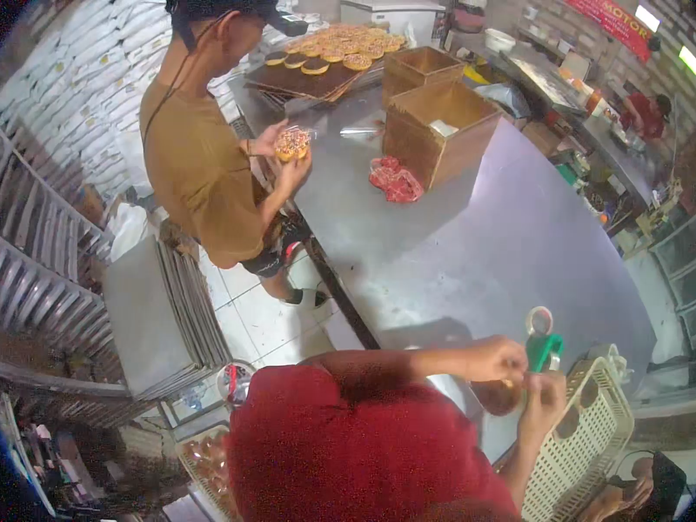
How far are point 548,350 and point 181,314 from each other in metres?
1.38

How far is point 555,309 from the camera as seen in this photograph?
0.64 metres

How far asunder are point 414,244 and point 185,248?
142.4cm

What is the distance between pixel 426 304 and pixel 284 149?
21.90 inches

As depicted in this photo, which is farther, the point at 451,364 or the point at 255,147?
the point at 255,147

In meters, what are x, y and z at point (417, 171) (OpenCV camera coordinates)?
(0.201, -0.260, 0.731)

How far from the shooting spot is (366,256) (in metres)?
0.72

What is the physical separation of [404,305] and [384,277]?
3.50 inches

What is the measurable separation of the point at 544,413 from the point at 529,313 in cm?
43.3

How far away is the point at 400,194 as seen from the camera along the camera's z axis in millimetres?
759

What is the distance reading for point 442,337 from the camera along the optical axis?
2.055 feet

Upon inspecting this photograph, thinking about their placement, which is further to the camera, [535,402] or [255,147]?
[255,147]

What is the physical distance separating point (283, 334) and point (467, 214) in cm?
116.7

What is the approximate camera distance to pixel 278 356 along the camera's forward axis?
4.607ft

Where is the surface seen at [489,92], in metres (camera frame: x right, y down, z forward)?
(1.003, -1.209, 1.439)

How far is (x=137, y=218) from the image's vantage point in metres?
1.31

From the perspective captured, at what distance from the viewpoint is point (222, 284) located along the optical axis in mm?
1552

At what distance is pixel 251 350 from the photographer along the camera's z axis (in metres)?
1.38

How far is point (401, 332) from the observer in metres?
0.65

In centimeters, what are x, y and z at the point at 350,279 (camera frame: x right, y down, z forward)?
(0.6, 4.7, 69.3)
